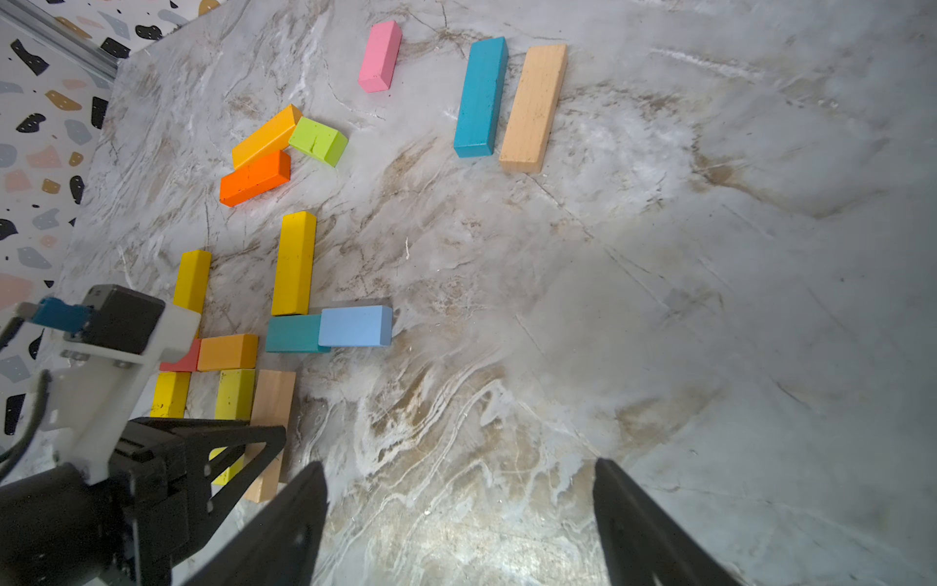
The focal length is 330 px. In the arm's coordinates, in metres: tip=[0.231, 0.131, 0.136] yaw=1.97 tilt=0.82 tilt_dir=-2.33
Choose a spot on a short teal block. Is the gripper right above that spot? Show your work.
Short teal block: at (291, 332)
Spot straight below the gripper: (540, 431)
Error right in the image ≈ -0.203 m
Error up in the image ≈ 0.065 m
Image right, in the arm's axes = (cos(yaw), sin(yaw)) = (cos(1.97), sin(1.97)) = (-0.389, 0.921)
Image up, in the arm's axes = (-sin(yaw), cos(yaw)) = (-0.921, -0.389)
Move = error right × image right + error up × image up = -0.203 × (-0.389, 0.921) + 0.065 × (-0.921, -0.389) = (0.019, -0.212) m
New position = tip + move = (0.231, 0.131) + (0.019, -0.212) = (0.250, -0.081) m
Distance to move = √(0.019² + (-0.212)²) = 0.213 m
Lined up (within 0.02 m)? 0.213 ≥ 0.02, so no
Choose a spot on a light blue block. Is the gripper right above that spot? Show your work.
Light blue block: at (479, 108)
Spot straight below the gripper: (540, 431)
Error right in the image ≈ -0.032 m
Error up in the image ≈ 0.221 m
Image right, in the arm's axes = (cos(yaw), sin(yaw)) = (cos(1.97), sin(1.97)) = (-0.389, 0.921)
Image up, in the arm's axes = (-sin(yaw), cos(yaw)) = (-0.921, -0.389)
Move = error right × image right + error up × image up = -0.032 × (-0.389, 0.921) + 0.221 × (-0.921, -0.389) = (-0.191, -0.115) m
New position = tip + move = (0.231, 0.131) + (-0.191, -0.115) = (0.040, 0.016) m
Distance to move = √((-0.191)² + (-0.115)²) = 0.223 m
Lined up (within 0.02 m)? 0.223 ≥ 0.02, so no
